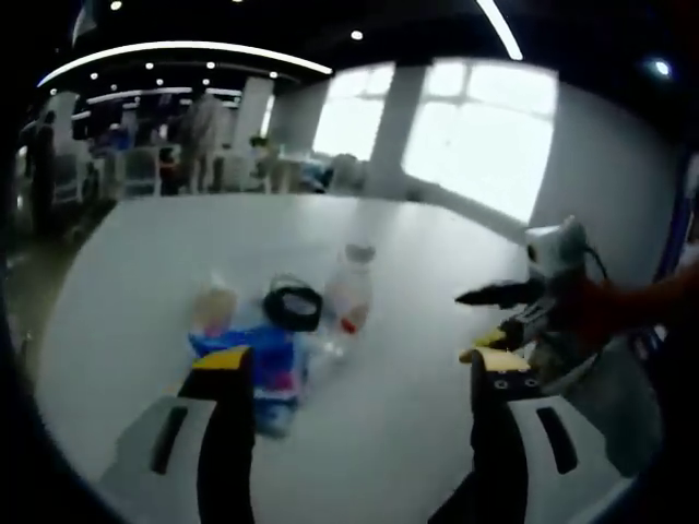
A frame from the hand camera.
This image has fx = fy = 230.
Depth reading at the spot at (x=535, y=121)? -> 1.48 m
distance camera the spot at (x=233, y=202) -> 0.83 m
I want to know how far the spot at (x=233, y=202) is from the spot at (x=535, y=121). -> 2.61 m
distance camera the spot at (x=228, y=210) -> 0.74 m
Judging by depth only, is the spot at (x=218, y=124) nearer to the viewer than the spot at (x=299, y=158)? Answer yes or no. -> yes
